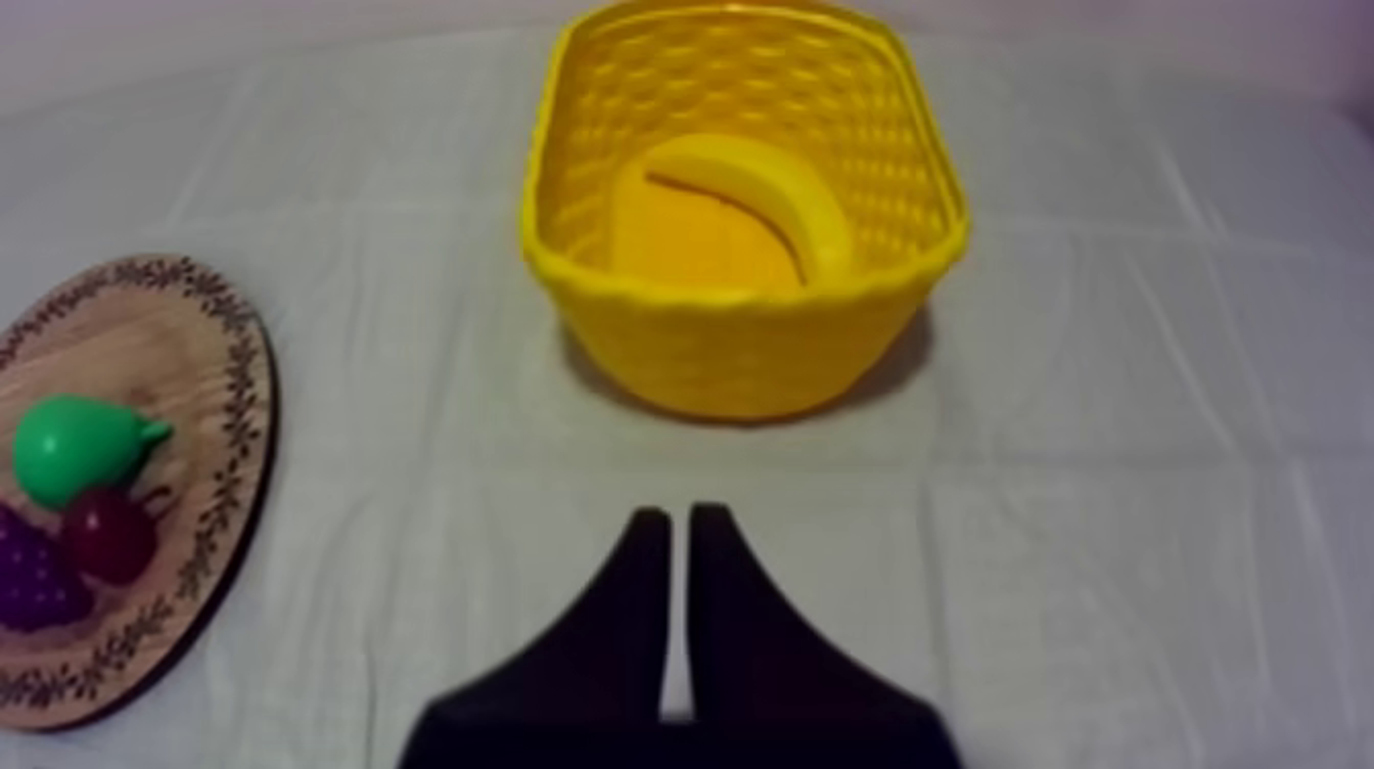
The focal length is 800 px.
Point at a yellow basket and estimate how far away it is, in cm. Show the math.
Position in the image: (737, 338)
Endpoints: (522, 210), (968, 210)
Apparent span = 968 - 522 = 446 px
Actual span ≈ 17.7 cm
Depth = focal length · actual span / apparent span = 800 · 17.7 / 446 = 31.7 cm
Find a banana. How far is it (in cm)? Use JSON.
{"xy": [767, 193], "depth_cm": 44.1}
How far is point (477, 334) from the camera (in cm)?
39.3
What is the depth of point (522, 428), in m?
0.364
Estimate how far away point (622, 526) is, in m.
0.335
